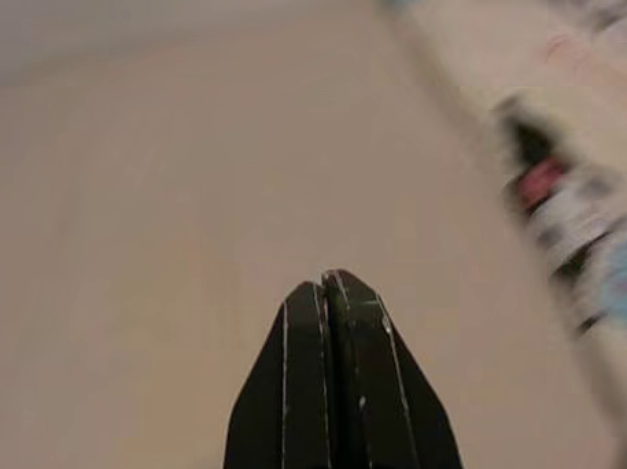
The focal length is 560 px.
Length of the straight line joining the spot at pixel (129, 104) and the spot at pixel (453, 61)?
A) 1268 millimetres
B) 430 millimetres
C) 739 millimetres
B)
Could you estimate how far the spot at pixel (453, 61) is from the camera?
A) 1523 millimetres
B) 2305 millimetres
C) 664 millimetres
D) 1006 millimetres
C)
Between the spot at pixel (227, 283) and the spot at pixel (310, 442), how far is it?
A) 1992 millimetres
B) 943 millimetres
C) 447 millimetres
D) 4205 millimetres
C)
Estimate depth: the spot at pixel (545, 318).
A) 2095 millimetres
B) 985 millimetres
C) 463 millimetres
C)
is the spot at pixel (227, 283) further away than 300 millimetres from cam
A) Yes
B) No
A)
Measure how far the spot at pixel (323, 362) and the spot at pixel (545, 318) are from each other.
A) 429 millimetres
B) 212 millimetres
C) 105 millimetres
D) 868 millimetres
A)
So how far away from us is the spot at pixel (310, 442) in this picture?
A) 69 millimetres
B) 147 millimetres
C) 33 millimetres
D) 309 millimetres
A)
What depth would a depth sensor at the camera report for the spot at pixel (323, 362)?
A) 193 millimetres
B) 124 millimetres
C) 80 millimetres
C)
